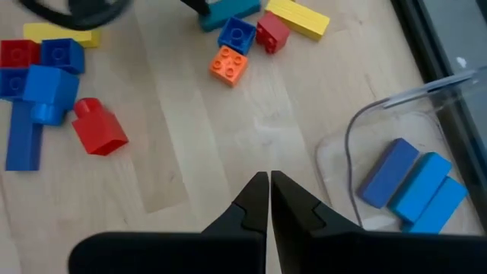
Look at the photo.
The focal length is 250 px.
Would a person facing the camera see the blue block at 383,181 to the left of the red block at 99,129? Return JSON.
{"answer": "yes"}
After rotating the image a quarter turn to the right, would the yellow bar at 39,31 sit below or above the orange block at 229,63? Return JSON.
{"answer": "above"}
Looking from the camera, where would a wedge on the blue block at 383,181 stop it from drifting sideways into the yellow bar, left or right? Return JSON.
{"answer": "left"}
To stop the red block at 99,129 from being pushed sideways into the orange block at 229,63, which side of the red block at 99,129 should a stopper go on, left or right, as the camera sees it? Return JSON.
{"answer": "right"}
